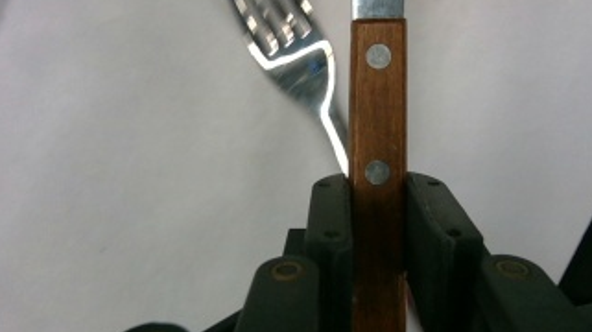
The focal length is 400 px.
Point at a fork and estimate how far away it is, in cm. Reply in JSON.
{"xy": [290, 47], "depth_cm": 14.2}
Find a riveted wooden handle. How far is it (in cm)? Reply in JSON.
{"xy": [377, 111], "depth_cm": 8.5}
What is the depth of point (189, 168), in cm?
14.1
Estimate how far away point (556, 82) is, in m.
0.147
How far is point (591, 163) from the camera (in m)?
0.148
